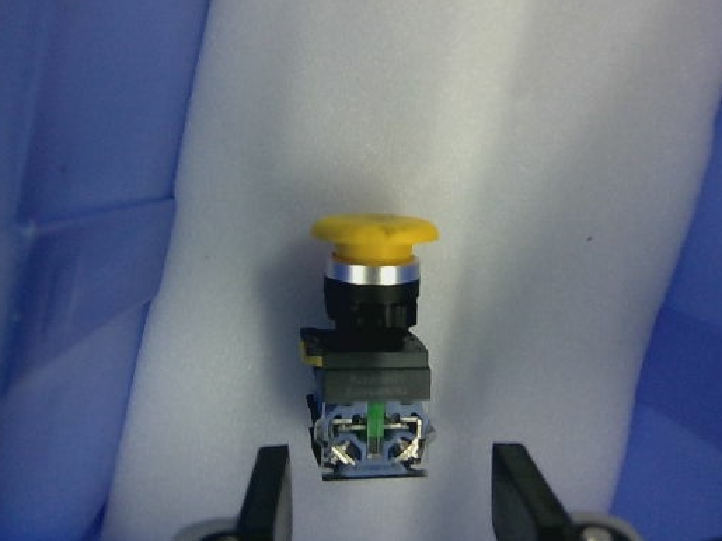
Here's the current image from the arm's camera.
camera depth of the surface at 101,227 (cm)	14.1
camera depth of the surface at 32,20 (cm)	9.8
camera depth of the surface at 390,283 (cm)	19.2
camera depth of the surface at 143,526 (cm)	22.4
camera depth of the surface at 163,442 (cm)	22.1
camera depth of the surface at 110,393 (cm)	18.9
